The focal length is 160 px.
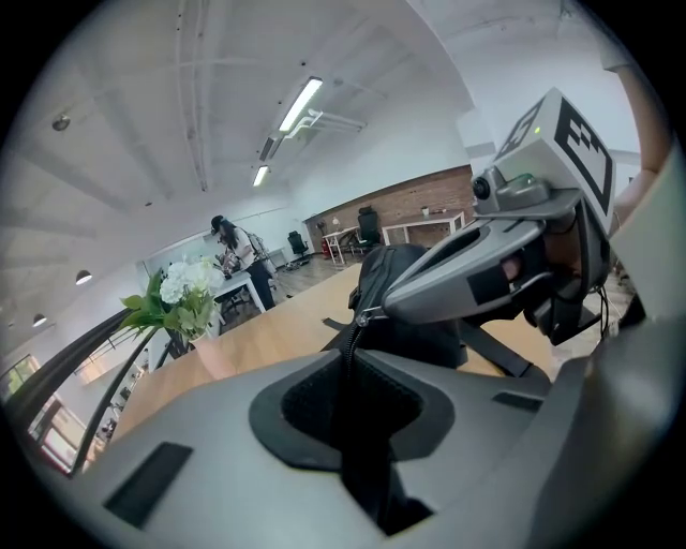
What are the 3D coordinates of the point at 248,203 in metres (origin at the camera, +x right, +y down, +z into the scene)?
(-3.087, -2.287, 4.587)

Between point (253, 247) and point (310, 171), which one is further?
point (310, 171)

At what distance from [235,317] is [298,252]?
3227mm

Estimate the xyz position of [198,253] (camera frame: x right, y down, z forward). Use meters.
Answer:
(-4.378, -0.602, 3.941)

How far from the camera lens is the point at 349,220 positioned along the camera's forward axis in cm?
392.3

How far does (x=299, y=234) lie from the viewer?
5.336 m

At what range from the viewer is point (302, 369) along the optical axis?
0.254 feet

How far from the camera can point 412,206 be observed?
2.737 m

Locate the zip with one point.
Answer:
[353,337]

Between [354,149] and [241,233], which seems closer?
[241,233]

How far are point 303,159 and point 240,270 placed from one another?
147.37 inches

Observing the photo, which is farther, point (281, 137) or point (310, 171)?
point (310, 171)

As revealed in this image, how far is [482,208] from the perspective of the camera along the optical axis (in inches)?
4.18

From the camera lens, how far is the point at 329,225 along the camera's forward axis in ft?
14.880

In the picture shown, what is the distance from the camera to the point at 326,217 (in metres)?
4.492

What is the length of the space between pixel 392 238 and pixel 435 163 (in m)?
1.539

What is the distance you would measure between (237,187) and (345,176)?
363.3 centimetres

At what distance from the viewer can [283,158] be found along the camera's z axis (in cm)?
356.4
